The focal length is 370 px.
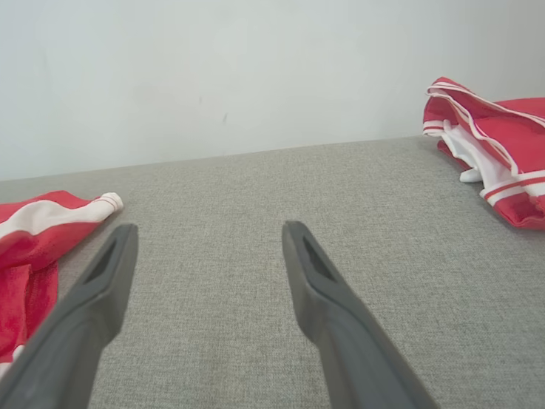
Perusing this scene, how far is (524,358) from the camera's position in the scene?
0.180 m

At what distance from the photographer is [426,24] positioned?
51.6 cm

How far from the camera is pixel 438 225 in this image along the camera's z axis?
0.875 feet

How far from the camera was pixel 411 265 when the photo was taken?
0.235 metres

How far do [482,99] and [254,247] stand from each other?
243mm

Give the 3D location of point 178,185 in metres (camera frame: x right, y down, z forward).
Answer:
(-0.095, -0.020, 0.363)

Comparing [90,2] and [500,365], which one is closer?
[500,365]

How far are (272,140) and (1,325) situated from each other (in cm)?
46.8

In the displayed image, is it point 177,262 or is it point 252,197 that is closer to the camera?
point 177,262

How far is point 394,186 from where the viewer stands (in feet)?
1.046

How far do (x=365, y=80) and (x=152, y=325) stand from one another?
0.472 m

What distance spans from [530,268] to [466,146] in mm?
128

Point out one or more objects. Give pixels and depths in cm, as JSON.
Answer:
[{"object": "pale wall", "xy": [119, 41], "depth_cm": 52.9}]

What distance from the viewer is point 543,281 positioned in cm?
21.8

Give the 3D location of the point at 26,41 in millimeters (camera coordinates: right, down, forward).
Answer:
(-381, -257, 528)

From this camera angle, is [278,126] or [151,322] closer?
[151,322]

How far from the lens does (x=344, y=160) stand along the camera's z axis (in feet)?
1.254

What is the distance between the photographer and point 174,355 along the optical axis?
188 millimetres
